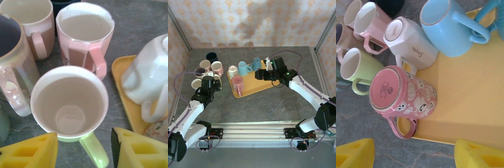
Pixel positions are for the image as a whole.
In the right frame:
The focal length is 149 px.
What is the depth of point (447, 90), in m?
0.310
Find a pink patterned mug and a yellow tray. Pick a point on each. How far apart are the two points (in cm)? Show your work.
Pink patterned mug: pixel (403, 95), depth ~ 22.9 cm
Yellow tray: pixel (481, 95), depth ~ 27.1 cm
Difference in the image plane ~ 13.9 cm
Depth difference = 27.1 - 22.9 = 4.2 cm
Total distance = sqrt(difference in the image plane**2 + depth difference**2) = sqrt(13.9**2 + 4.2**2) = 14.5 cm
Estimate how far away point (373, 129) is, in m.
0.413
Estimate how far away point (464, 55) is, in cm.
30.7
